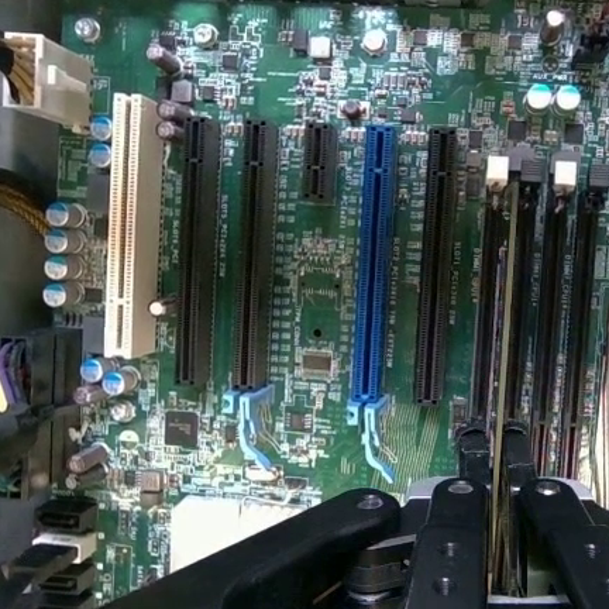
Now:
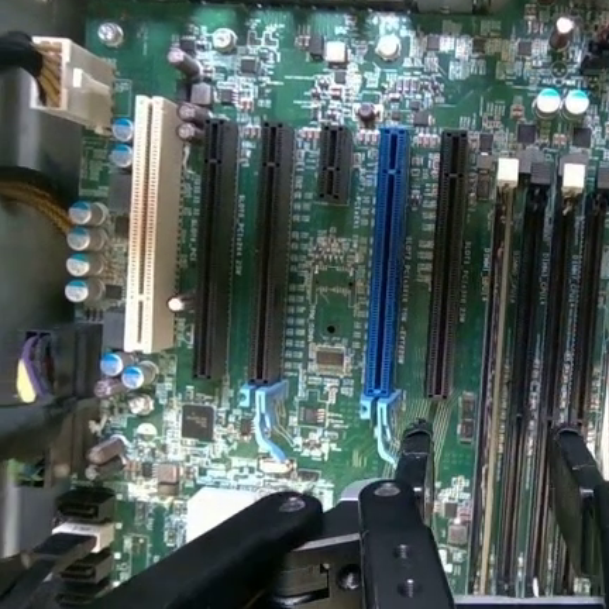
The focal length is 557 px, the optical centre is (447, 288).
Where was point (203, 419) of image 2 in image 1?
[187, 425]
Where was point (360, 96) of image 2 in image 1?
[345, 93]
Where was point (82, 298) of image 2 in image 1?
[60, 302]
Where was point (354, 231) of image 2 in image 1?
[340, 232]
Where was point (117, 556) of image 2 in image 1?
[100, 566]
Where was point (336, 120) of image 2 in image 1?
[321, 117]
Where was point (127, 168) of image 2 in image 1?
[106, 168]
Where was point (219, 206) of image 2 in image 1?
[201, 206]
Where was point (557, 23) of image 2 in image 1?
[547, 16]
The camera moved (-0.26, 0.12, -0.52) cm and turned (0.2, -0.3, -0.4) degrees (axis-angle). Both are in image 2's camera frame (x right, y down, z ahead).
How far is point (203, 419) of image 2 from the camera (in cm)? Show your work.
In image 1: (187, 425)
Lens distortion: small
With the camera's turn undone = (187, 425) rotated by (-0.2, 0.3, 0.4) degrees = (189, 425)
Parallax in x = 189 - 203 = -14 px
Pixels from centre = 189 - 447 = -258 px
Depth = (focal length · move right - pixels from centre · move ahead) / parallax = (557 · (-0.26) - (-258) · (-0.52)) / (-14) = (-144.82 - 134.16) / (-14) = -278.98 / (-14) = 19.9 cm
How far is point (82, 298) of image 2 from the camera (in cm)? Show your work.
In image 1: (60, 302)
Lens distortion: small
With the camera's turn undone = (60, 302) rotated by (-0.2, 0.3, 0.4) degrees = (64, 301)
Parallax in x = 64 - 82 = -18 px
Pixels from centre = 64 - 447 = -383 px
Depth = (focal length · move right - pixels from centre · move ahead) / parallax = (557 · (-0.26) - (-383) · (-0.52)) / (-18) = (-144.82 - 199.16) / (-18) = -343.98 / (-18) = 19.1 cm
